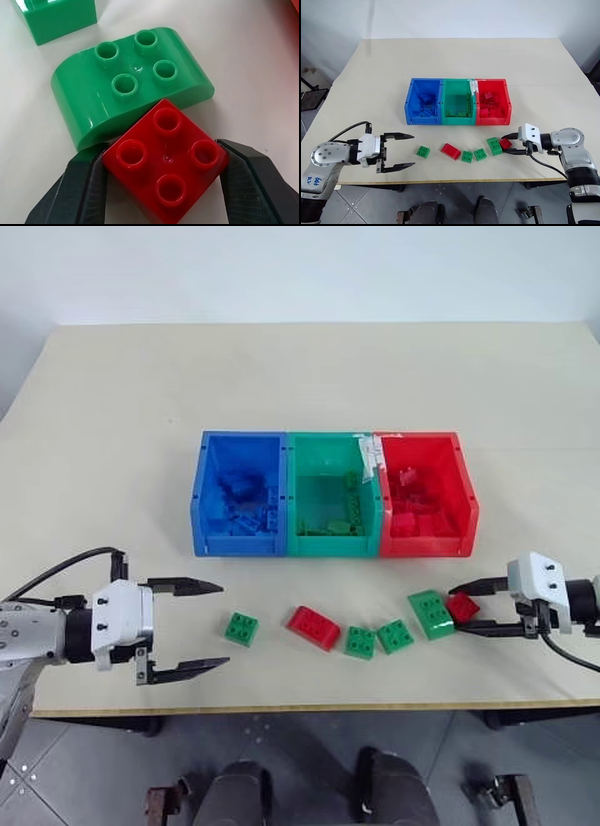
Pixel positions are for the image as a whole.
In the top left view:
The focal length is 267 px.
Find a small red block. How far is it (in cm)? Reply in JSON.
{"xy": [167, 161], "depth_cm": 8.5}
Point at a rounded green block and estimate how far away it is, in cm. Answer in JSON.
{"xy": [131, 85], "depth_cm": 9.3}
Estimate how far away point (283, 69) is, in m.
0.130
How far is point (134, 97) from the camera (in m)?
0.091
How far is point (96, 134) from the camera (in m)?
0.089
